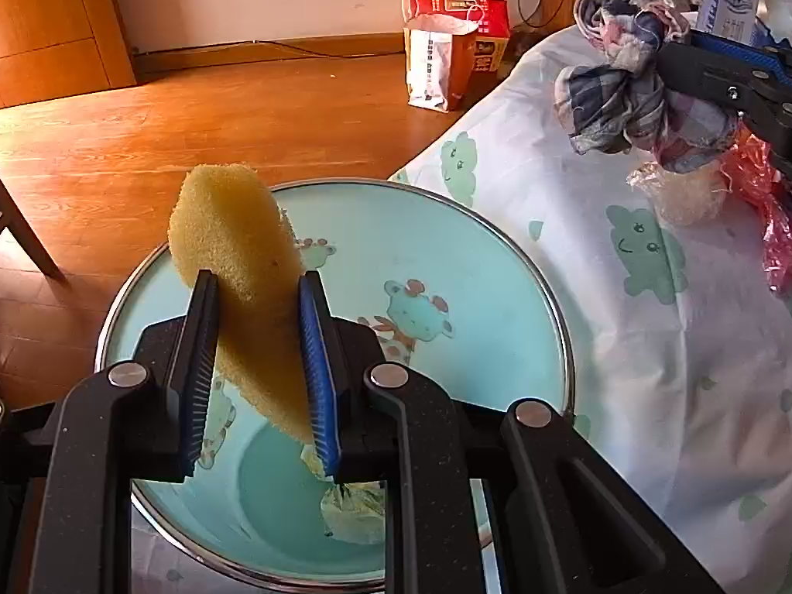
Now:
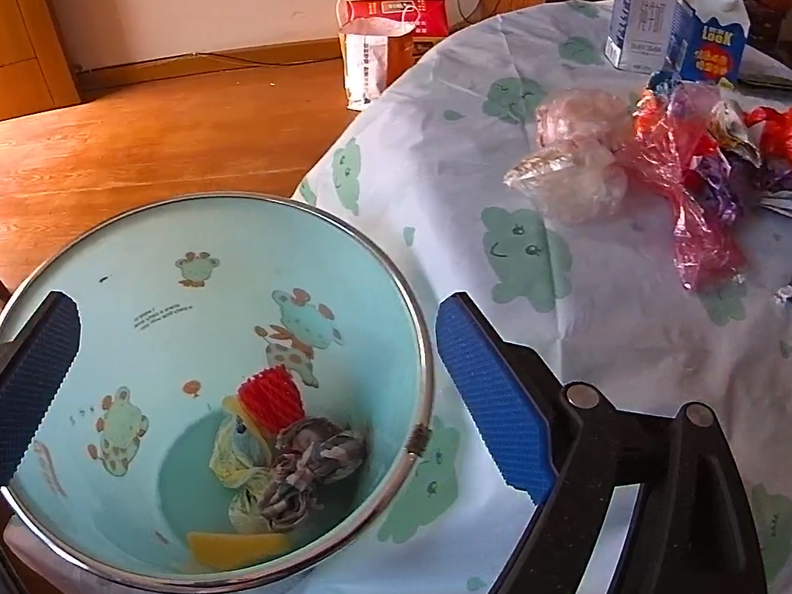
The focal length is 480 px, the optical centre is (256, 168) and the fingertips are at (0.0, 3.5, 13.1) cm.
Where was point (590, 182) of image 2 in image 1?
[699, 187]
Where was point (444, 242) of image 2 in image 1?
[575, 236]
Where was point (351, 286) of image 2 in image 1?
[476, 277]
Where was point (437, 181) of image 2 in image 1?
[563, 178]
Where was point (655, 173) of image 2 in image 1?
[747, 183]
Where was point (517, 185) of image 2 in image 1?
[640, 186]
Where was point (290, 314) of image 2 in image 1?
[399, 305]
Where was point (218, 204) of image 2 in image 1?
[341, 189]
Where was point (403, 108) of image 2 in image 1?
[520, 105]
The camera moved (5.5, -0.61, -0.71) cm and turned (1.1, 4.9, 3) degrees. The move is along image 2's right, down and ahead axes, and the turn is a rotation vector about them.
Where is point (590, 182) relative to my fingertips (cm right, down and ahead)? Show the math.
Same point in image 1: (699, 187)
Lens distortion: too large to triangulate
Depth ≈ 20.3 cm
Right of the camera ≈ 17.2 cm
Down from the camera ≈ 0.7 cm
From the fingertips = (right, down, depth) - fingertips = (17.2, 0.7, 20.3) - (0.0, 3.5, 13.1) = (17.2, -2.8, 7.2) cm
If I closed now, would that point be between the fingertips? no
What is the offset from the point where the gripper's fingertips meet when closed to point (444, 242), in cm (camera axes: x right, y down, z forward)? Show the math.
Same point in image 1: (575, 236)
Lens distortion: too large to triangulate
Depth ≈ 22.8 cm
Right of the camera ≈ 9.5 cm
Down from the camera ≈ 3.8 cm
From the fingertips = (right, down, depth) - fingertips = (9.5, 3.8, 22.8) - (0.0, 3.5, 13.1) = (9.5, 0.3, 9.7) cm
If I closed now, would that point be between the fingertips? no
